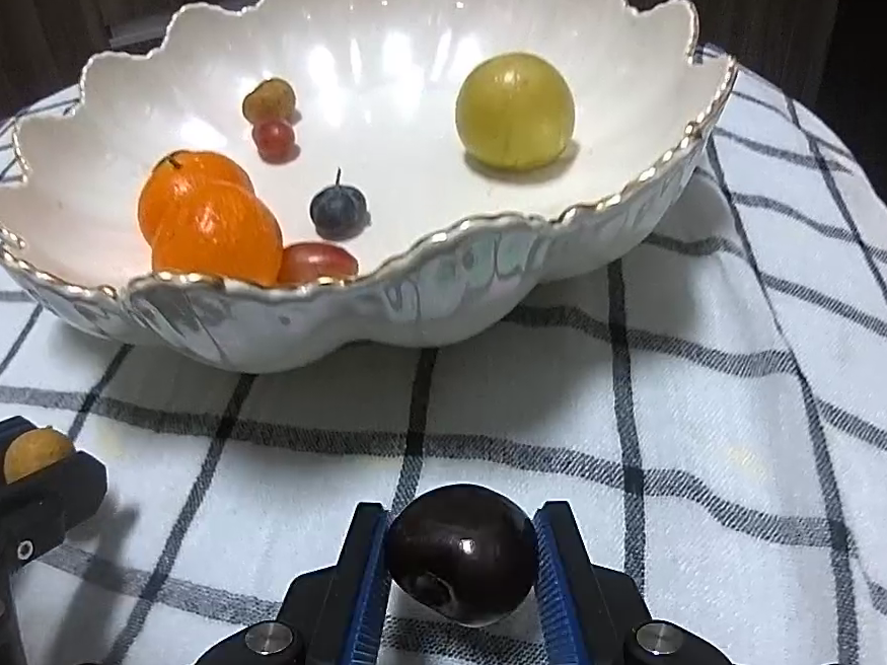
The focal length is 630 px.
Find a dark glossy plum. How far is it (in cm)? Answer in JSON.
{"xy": [460, 553], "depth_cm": 10.5}
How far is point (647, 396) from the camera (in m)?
0.173
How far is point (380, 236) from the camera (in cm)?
22.5
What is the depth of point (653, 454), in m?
0.160
